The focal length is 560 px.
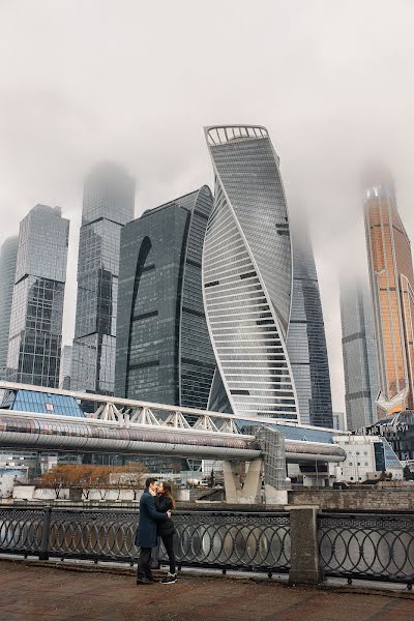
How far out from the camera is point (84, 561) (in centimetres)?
1521

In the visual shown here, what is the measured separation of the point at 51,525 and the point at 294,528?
746 centimetres

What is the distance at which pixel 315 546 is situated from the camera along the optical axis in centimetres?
1151

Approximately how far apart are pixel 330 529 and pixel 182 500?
66.5 meters

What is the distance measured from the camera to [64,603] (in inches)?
402

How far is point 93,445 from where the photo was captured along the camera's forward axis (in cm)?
7319

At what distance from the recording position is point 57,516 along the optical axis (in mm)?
15648

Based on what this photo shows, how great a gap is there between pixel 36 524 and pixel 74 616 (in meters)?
8.04

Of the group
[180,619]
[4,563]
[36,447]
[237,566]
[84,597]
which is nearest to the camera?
[180,619]

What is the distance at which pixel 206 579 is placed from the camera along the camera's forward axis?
12633 mm

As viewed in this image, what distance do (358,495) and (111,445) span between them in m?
34.3

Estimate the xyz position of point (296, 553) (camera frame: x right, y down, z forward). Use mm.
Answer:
(1880, 5096, 11688)

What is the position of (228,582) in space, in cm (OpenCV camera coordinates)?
(47, 596, 1221)

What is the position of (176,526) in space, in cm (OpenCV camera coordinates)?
(-79, 557, 1436)

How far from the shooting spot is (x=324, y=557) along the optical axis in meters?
12.7

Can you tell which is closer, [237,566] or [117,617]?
[117,617]

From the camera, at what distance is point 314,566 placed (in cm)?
1148

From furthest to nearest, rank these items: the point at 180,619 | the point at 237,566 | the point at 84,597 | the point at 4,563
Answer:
1. the point at 4,563
2. the point at 237,566
3. the point at 84,597
4. the point at 180,619

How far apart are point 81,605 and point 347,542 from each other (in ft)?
19.3

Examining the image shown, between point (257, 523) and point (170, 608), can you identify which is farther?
point (257, 523)

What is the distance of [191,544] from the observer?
13.7 metres

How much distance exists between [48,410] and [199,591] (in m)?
71.0

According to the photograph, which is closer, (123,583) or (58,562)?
(123,583)
